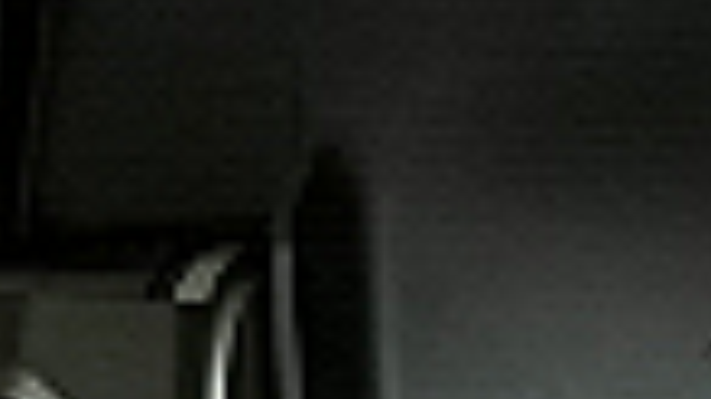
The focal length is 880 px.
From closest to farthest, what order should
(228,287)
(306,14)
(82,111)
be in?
1. (228,287)
2. (306,14)
3. (82,111)

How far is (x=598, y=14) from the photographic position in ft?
1.346

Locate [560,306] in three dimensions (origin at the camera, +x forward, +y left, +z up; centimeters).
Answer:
(40.6, -9.2, -4.8)

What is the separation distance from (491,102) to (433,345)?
0.117 m

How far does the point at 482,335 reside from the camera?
0.410m

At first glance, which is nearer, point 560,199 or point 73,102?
point 560,199

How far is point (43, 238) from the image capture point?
0.505 metres

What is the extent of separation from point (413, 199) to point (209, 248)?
9.8cm

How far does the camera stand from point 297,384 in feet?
1.297

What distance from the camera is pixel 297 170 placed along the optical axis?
0.431 m

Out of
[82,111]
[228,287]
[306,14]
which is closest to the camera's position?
[228,287]

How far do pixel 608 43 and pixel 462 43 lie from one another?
0.067 metres

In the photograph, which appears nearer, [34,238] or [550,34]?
[550,34]

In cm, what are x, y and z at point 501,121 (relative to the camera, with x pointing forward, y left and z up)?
(41.5, -6.8, 3.7)

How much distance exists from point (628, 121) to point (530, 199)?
57mm

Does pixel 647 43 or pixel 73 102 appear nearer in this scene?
pixel 647 43

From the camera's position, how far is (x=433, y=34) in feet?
1.388

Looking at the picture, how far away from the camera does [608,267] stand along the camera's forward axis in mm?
403

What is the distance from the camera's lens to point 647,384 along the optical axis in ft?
1.304

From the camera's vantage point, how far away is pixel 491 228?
1.353ft

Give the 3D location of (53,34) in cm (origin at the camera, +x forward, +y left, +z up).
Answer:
(53.9, 18.8, 10.4)
